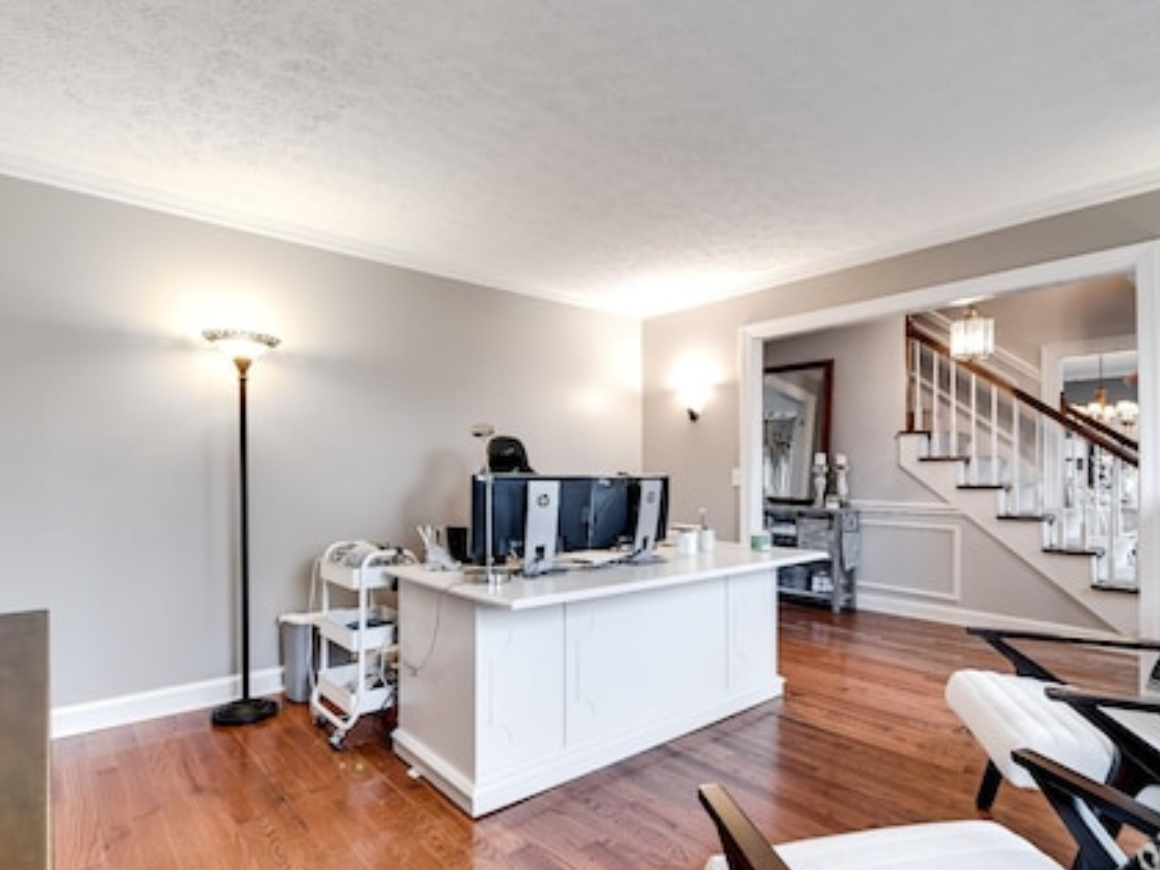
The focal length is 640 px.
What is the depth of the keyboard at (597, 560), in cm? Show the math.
Edge pixels: (556, 562), (627, 557)
True span ≈ 35.4 cm
Span in pixels = sqrt((627 - 556)^2 + (562 - 557)^2) = 71 px
Depth = focal length * true span / span in pixels = 640 * 35.4 / 71 = 319.1 cm
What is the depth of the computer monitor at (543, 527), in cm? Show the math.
Edge pixels: (543, 479), (539, 575)
True span ≈ 39.6 cm
Span in pixels = sqrt((543 - 539)^2 + (575 - 479)^2) = 96 px
Depth = focal length * true span / span in pixels = 640 * 39.6 / 96 = 264.0 cm
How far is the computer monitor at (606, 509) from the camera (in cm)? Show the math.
Edge pixels: (603, 476), (603, 549)
True span ≈ 34.5 cm
Span in pixels = 549 - 476 = 73 px
Depth = focal length * true span / span in pixels = 640 * 34.5 / 73 = 302.5 cm
